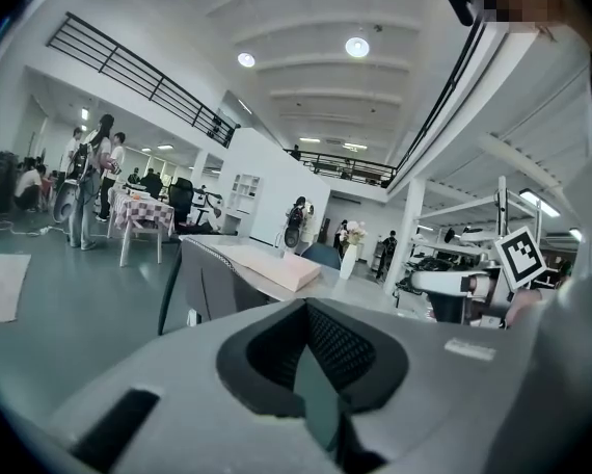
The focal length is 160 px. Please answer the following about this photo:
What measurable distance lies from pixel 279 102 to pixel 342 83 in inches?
125.09

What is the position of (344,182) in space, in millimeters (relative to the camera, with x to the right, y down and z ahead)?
(1646, -1850, 4992)

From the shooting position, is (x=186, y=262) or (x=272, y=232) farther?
(x=272, y=232)

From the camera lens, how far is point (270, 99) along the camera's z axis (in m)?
5.684

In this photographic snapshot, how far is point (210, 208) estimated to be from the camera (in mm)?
3126

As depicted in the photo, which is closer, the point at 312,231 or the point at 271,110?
the point at 312,231

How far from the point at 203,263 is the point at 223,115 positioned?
7424mm

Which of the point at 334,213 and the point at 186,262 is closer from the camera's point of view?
the point at 186,262

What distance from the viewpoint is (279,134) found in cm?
738.2

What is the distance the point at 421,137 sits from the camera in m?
2.586

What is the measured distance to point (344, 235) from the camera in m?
0.988

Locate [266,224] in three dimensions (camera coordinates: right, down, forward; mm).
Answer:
(-855, -370, 4472)

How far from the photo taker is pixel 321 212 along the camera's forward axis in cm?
404.8

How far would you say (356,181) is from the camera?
16.228 ft

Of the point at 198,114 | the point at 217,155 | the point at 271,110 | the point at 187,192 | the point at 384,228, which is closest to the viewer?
the point at 187,192

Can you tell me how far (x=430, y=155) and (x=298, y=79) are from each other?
5.878 metres

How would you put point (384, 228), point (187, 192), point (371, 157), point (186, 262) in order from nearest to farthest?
point (186, 262) → point (187, 192) → point (384, 228) → point (371, 157)

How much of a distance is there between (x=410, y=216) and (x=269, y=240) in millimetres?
3534

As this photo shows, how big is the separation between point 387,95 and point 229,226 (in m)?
7.075

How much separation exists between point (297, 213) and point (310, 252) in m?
1.850

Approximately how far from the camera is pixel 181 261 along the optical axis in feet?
2.480

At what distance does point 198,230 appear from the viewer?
2.286 meters

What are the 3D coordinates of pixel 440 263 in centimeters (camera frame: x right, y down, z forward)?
(182.7, 37.7, 155.2)
